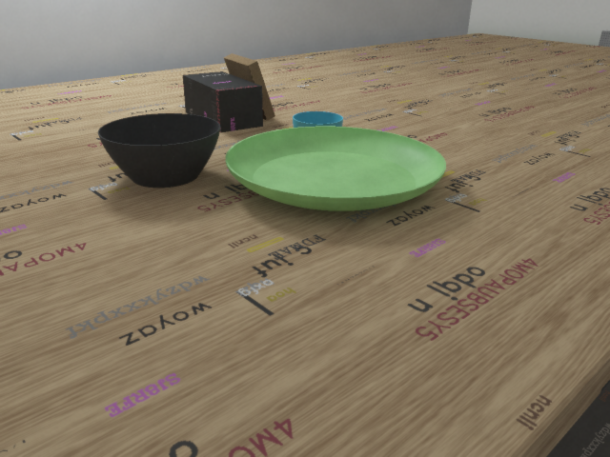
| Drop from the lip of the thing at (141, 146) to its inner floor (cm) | 4 |
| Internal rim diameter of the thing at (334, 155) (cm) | 18 |
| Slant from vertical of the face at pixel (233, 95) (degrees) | 0 |
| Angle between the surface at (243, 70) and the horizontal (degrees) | 71 |
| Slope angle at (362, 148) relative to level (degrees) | 31 |
